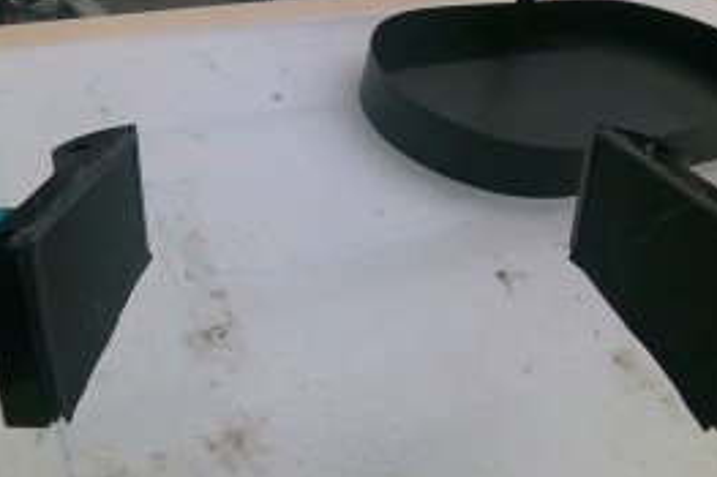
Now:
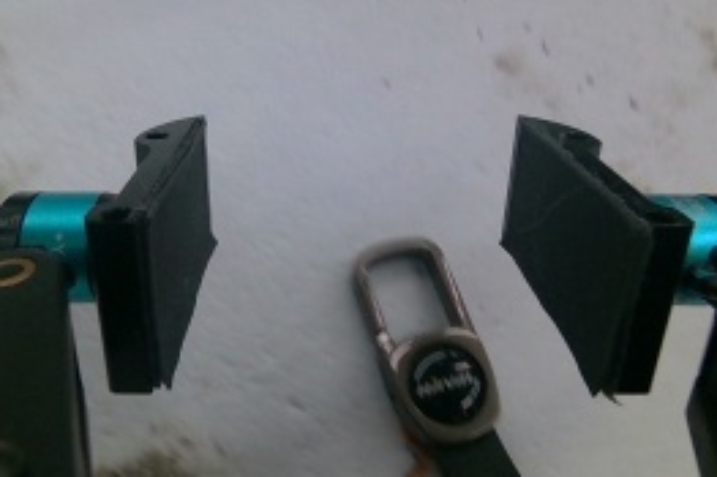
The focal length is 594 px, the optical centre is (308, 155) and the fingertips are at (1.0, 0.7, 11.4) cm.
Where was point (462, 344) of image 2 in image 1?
out of view
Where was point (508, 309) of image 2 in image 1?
out of view
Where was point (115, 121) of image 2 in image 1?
[320, 385]
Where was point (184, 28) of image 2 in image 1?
[363, 309]
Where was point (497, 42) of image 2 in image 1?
[611, 340]
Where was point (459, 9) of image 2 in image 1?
[576, 309]
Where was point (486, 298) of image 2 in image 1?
out of view
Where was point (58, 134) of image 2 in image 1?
[278, 392]
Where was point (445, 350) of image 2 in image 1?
out of view
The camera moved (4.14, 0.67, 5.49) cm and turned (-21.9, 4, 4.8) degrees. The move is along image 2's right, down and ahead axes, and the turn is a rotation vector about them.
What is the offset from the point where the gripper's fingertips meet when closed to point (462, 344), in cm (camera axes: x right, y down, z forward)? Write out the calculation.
Same point in image 1: out of view, so can't triangulate
Depth ≈ 12.2 cm
Right of the camera = (x − centre x) × depth / focal length = (462 − 308) × 12.2 / 594 = 3.2 cm
Down from the camera = (y − centre y) × depth / focal length = (344 − 155) × 12.2 / 594 = 3.9 cm
From the fingertips = (right, down, depth) − fingertips = (3.2, 3.9, 12.2) − (1.0, 0.7, 11.4) = (2.2, 3.2, 0.8) cm
If I closed now, would that point be between the fingertips? no
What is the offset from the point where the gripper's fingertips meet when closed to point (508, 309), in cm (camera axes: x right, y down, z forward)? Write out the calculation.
Same point in image 1: out of view, so can't triangulate
Depth ≈ 13.5 cm
Right of the camera = (x − centre x) × depth / focal length = (508 − 308) × 13.5 / 594 = 4.5 cm
Down from the camera = (y − centre y) × depth / focal length = (309 − 155) × 13.5 / 594 = 3.5 cm
From the fingertips = (right, down, depth) − fingertips = (4.5, 3.5, 13.5) − (1.0, 0.7, 11.4) = (3.5, 2.8, 2.1) cm
If I closed now, would that point be between the fingertips? no
